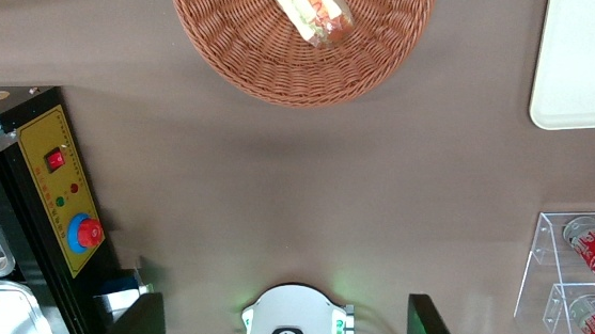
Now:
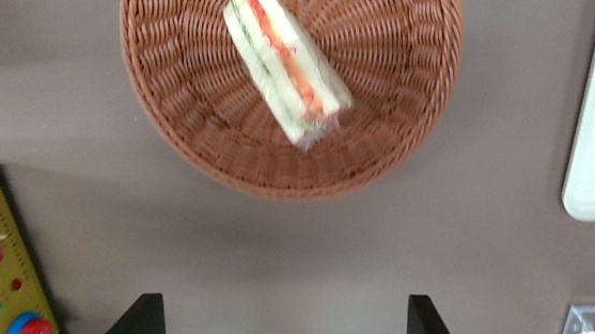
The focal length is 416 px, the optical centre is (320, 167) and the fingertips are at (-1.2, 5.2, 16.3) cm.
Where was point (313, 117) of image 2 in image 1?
[321, 20]
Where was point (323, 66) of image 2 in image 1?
out of view
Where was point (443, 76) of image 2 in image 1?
out of view
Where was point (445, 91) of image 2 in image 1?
[427, 9]
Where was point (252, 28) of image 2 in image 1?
out of view
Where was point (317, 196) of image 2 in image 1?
[324, 102]
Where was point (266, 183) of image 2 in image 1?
[282, 92]
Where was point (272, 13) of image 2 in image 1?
out of view
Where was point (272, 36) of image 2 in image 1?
out of view
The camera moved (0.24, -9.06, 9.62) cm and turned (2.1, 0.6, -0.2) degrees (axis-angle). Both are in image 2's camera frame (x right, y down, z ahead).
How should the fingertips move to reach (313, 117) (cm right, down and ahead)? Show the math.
Match in image 1: (321, 20)
Lens distortion: small
With the camera's turn undone = (321, 20) rotated by (-2.1, -0.6, 0.2) degrees = (317, 37)
Disparity in y = 37 − 117 = -80 px
Pixels from centre = 37 − 167 = -130 px
Depth = (focal length × move down − pixels from centre × move ahead) / disparity = (416 × (-9.06) − (-130) × 9.62) / (-80) = (-3768.96 − (-1250.6)) / (-80) = -2518.36 / (-80) = 31.5 cm
Right of the camera = (x − centre x) × depth / focal length = (313 − 320) × 31.5 / 416 = -0.5 cm
Down from the camera = (y − centre y) × depth / focal length = (117 − 167) × 31.5 / 416 = -3.8 cm
From the fingertips = (right, down, depth) − fingertips = (-0.5, -3.8, 31.5) − (-1.2, 5.2, 16.3) = (0.7, -9.0, 15.2) cm
Is that point where the fingertips would close? no
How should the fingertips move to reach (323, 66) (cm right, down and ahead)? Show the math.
Match in image 1: out of view, so can't triangulate
Depth ≈ 32.7 cm
Right of the camera = (x − centre x) × depth / focal length = (323 − 320) × 32.7 / 416 = 0.2 cm
Down from the camera = (y − centre y) × depth / focal length = (66 − 167) × 32.7 / 416 = -7.9 cm
From the fingertips = (right, down, depth) − fingertips = (0.2, -7.9, 32.7) − (-1.2, 5.2, 16.3) = (1.4, -13.1, 16.4) cm
Is that point where the fingertips would close? no
